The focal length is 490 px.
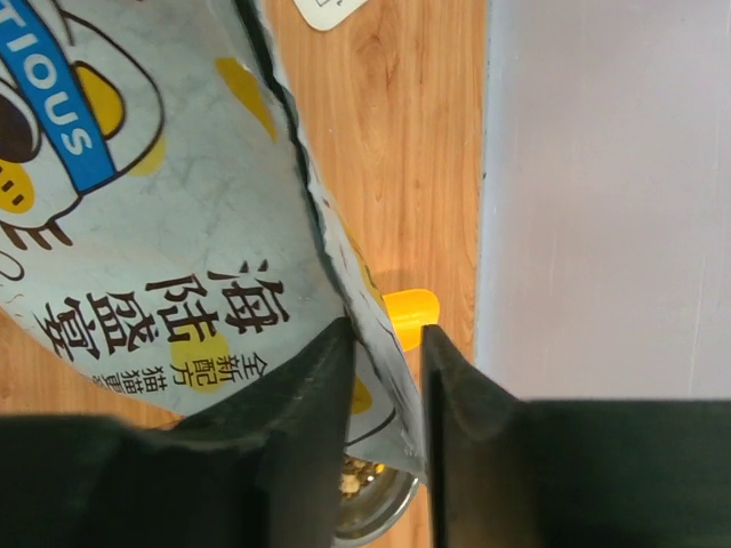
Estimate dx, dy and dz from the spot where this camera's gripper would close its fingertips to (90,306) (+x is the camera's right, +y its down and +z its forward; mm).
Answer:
(-100, -6, 26)

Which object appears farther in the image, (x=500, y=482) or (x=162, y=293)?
(x=162, y=293)

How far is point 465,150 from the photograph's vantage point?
0.545 metres

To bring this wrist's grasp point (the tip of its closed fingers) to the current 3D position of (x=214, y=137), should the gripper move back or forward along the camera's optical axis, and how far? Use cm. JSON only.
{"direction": "back", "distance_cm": 2.0}

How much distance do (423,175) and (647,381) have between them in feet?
0.997

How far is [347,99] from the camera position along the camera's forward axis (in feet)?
1.454

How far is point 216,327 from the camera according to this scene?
0.159 m

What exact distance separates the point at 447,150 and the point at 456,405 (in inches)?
18.80

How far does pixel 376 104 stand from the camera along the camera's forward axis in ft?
1.518

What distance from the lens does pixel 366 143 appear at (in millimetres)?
461

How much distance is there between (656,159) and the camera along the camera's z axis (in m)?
0.431

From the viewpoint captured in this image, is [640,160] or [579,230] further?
[579,230]

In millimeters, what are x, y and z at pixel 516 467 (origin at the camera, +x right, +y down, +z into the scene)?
(12, 15, 38)

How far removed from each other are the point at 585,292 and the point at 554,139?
0.167 meters

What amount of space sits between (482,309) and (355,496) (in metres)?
0.257

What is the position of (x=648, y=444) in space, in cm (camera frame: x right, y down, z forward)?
(1.9, 1.1, 3.1)

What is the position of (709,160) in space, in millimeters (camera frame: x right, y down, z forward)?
(298, -98, 397)

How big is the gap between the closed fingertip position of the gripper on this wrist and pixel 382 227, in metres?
0.341

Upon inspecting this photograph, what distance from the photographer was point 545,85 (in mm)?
513

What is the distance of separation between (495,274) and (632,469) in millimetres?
571

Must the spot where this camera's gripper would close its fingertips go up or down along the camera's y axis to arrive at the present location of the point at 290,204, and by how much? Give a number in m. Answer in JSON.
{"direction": "up", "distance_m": 0.035}

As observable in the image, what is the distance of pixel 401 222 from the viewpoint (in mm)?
499

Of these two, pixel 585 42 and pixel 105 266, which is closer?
pixel 105 266

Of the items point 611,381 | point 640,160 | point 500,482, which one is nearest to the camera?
point 500,482

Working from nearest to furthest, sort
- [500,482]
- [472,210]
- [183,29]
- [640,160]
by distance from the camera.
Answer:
[500,482] → [183,29] → [640,160] → [472,210]

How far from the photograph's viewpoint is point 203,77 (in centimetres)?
12.2

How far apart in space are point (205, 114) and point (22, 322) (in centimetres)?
12.5
